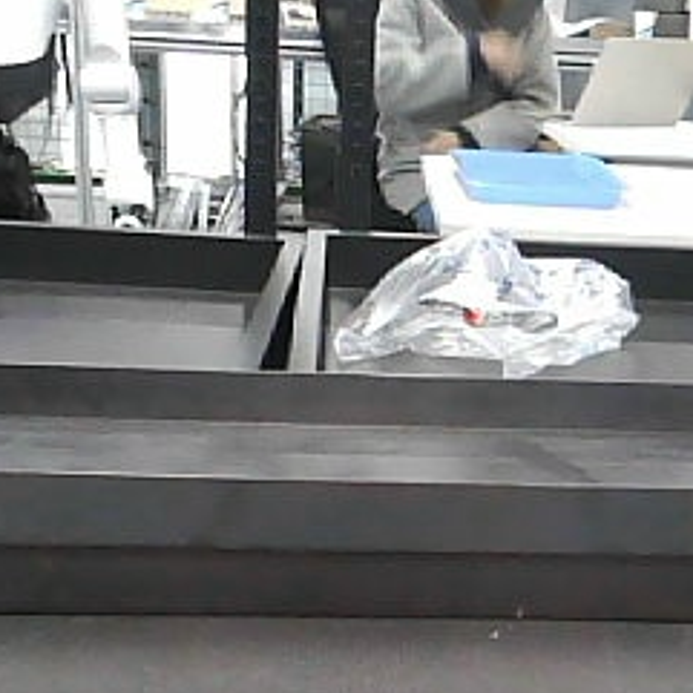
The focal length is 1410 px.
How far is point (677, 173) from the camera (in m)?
2.09
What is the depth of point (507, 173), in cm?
191.7
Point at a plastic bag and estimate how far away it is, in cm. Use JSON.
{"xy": [467, 297], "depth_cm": 136.8}
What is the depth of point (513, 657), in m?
0.70
